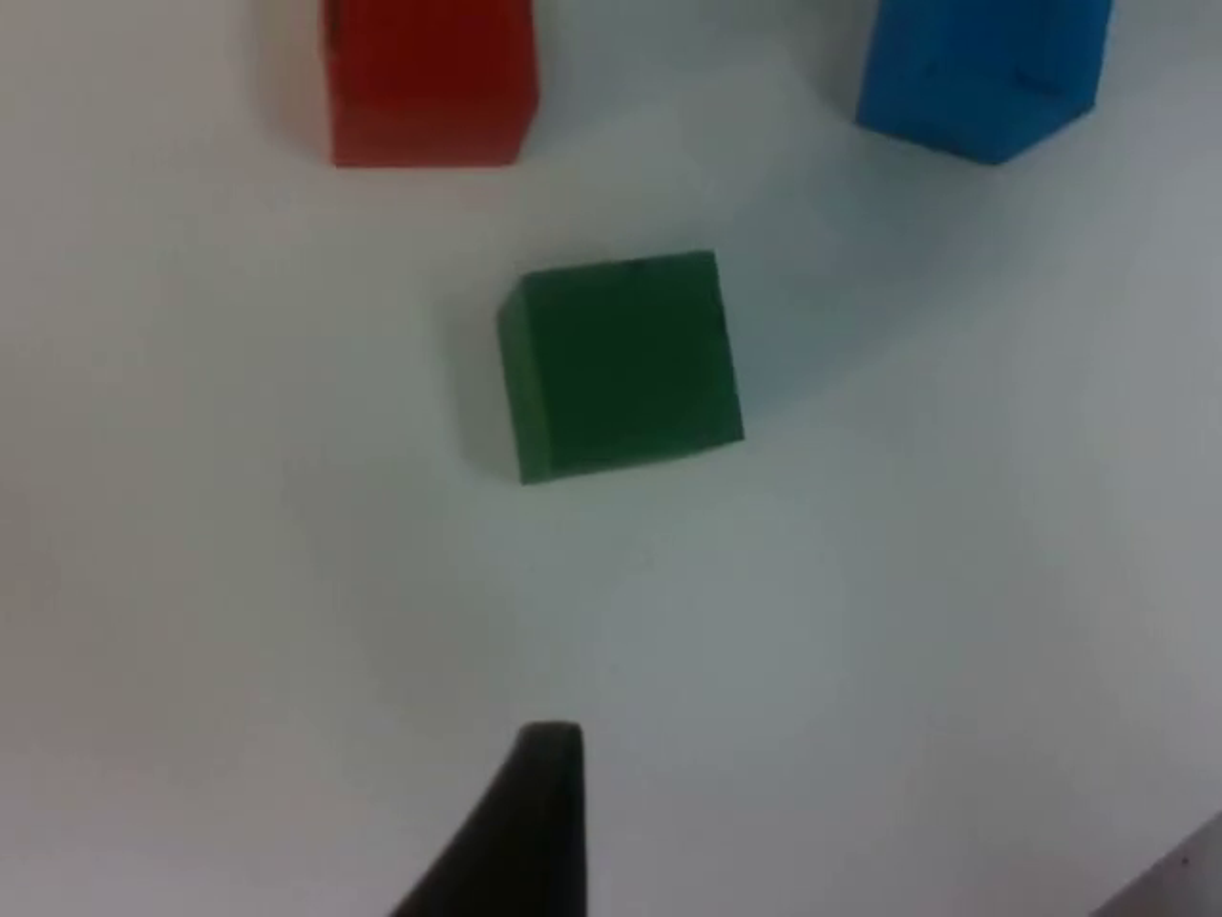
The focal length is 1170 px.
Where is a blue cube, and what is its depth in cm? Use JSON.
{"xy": [969, 77], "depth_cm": 31.5}
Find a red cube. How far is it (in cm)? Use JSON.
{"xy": [430, 77], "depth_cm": 27.9}
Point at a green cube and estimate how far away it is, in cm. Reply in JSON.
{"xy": [617, 362], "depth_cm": 28.4}
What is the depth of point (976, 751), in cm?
34.7
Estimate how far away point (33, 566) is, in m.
0.293
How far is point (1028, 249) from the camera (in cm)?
36.7
